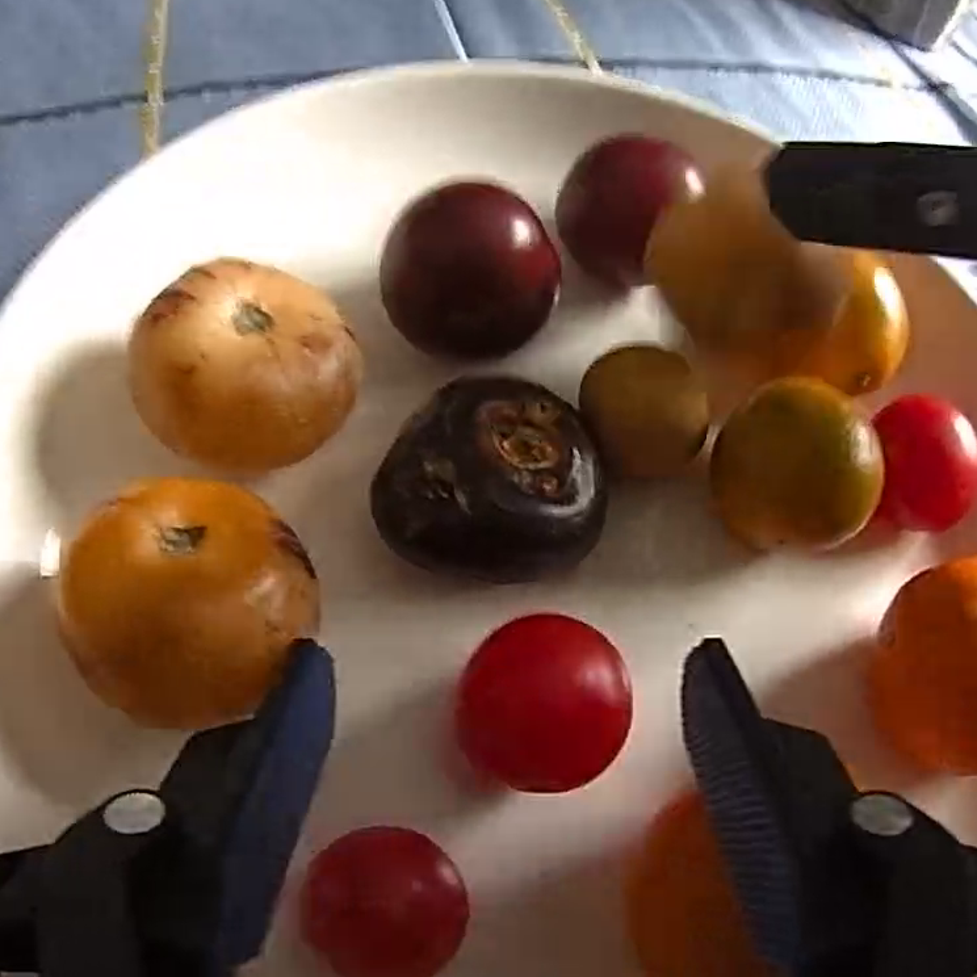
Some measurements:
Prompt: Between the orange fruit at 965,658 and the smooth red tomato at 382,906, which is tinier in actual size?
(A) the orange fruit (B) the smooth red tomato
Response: B

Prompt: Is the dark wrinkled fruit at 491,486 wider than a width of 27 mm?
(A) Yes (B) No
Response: A

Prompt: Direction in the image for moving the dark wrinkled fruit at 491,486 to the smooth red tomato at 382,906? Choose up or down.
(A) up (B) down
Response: B

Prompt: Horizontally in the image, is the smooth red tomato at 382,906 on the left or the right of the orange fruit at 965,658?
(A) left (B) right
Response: A

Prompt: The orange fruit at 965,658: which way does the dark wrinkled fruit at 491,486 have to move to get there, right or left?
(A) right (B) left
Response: A

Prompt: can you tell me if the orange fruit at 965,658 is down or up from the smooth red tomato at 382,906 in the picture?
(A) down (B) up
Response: B

